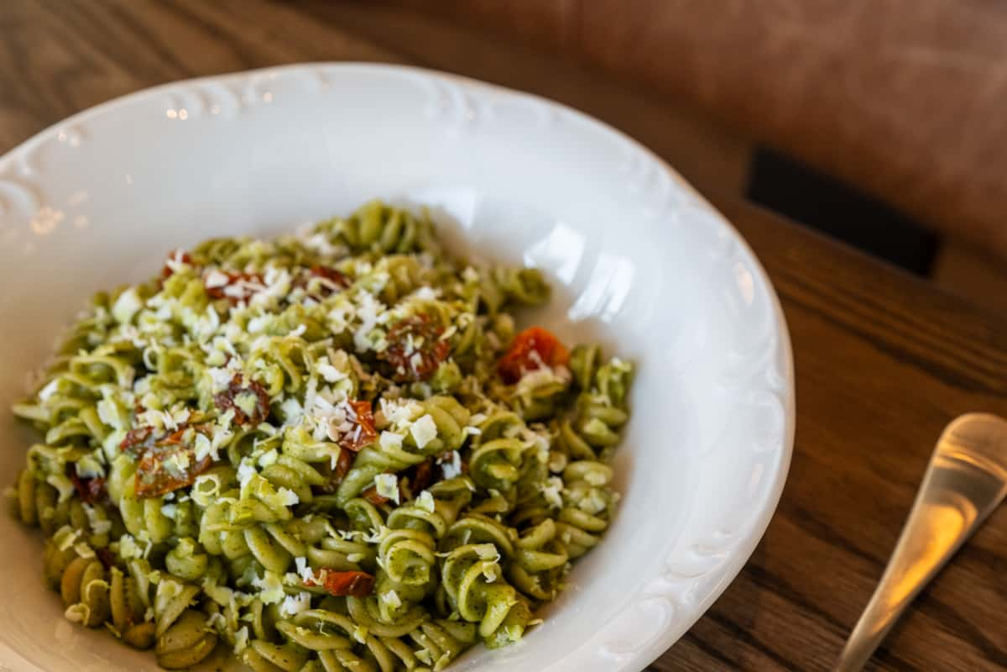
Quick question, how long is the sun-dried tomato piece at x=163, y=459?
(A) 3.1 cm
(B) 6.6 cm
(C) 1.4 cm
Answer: (A)
